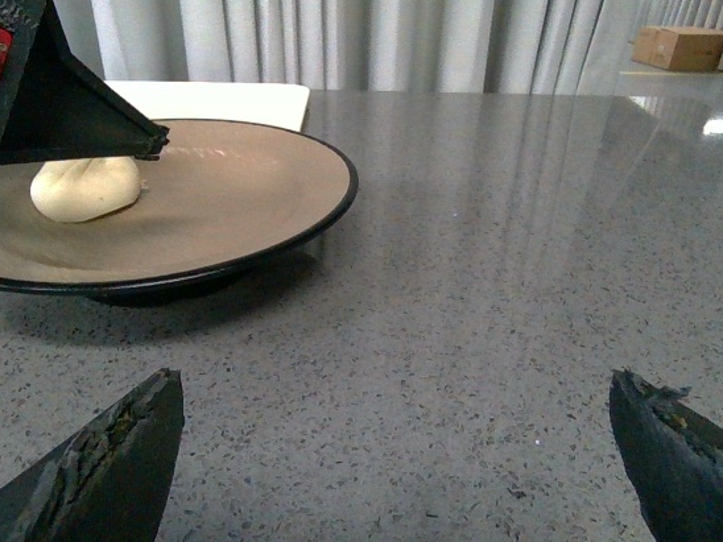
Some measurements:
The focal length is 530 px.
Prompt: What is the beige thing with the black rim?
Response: It is a round plate or shallow dish.

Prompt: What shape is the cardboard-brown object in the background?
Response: Boxy, like a rectangular block.

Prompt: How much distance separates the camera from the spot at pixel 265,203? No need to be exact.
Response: about 31 cm

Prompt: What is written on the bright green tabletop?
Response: The tabletop is grey and speckled, with no writing visible.

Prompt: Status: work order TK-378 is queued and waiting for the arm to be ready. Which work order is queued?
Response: The queued work order is TK-378.

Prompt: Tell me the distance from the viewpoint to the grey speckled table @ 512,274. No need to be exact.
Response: about 30 cm

